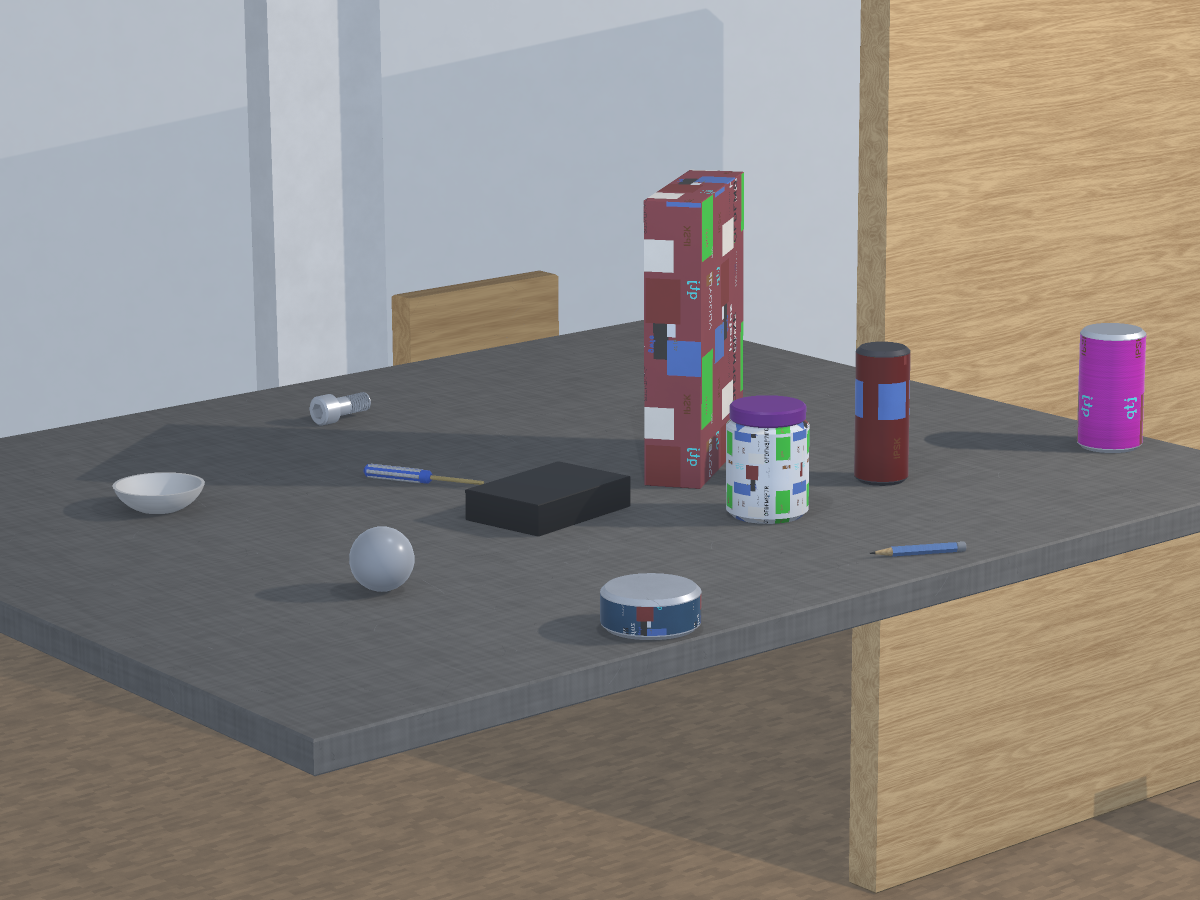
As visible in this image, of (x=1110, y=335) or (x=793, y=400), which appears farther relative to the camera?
(x=1110, y=335)

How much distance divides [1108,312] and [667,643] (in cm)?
207.2

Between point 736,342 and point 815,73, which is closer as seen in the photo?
point 736,342

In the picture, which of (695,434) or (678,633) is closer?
(678,633)

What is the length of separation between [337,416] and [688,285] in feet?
1.595

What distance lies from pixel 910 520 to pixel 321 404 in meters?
0.695

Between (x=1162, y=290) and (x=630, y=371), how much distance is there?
4.264 feet

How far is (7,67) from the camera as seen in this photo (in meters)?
6.458

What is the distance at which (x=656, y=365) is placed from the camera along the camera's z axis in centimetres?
313.4

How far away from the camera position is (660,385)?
123.56 inches

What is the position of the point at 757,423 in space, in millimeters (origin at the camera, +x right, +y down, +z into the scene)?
(146, -25, 3007)

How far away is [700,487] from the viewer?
3.153 metres

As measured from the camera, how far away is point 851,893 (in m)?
4.533

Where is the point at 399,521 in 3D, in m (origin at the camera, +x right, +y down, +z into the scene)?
(-0.188, 0.067, 3.048)

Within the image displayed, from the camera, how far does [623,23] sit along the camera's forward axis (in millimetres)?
6326

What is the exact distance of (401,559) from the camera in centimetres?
280.4

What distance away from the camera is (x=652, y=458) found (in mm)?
3159
